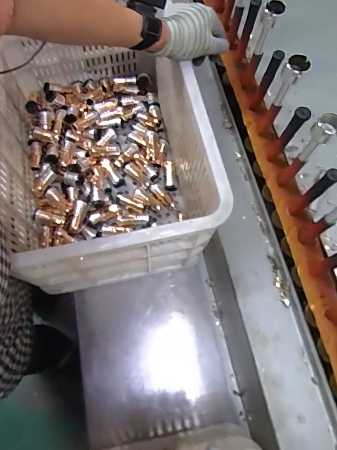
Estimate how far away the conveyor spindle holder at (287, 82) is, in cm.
55.7
